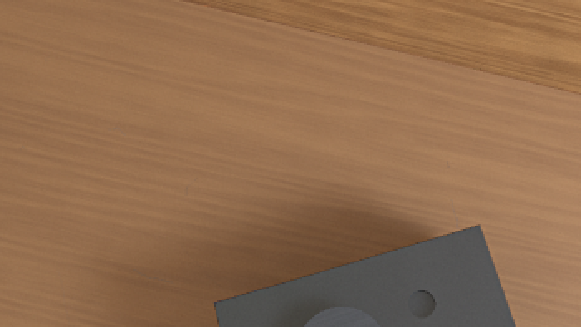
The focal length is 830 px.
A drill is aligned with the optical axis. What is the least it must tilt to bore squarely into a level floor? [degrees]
19

